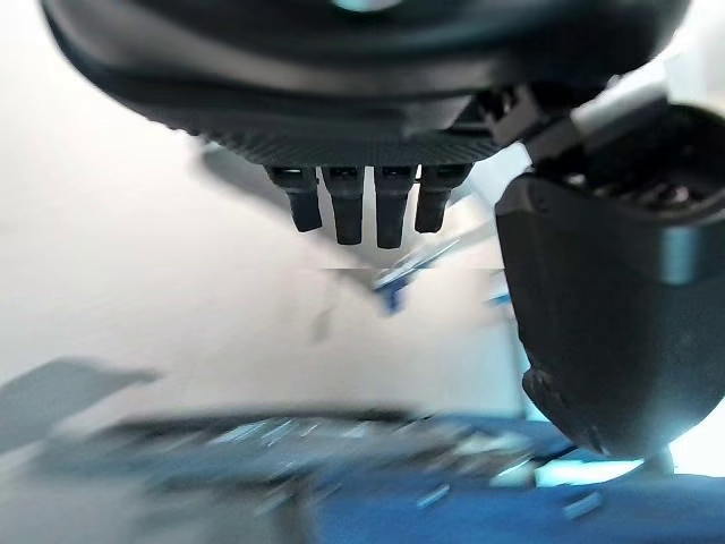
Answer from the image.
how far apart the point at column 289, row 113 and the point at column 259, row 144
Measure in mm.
about 17 mm
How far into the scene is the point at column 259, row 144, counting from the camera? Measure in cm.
about 7.3 cm
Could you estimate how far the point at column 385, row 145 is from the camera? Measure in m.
about 0.073 m
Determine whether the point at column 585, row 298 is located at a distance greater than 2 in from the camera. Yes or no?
yes
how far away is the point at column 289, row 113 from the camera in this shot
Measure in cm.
about 5.9 cm
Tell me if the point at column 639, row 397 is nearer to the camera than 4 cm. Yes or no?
no
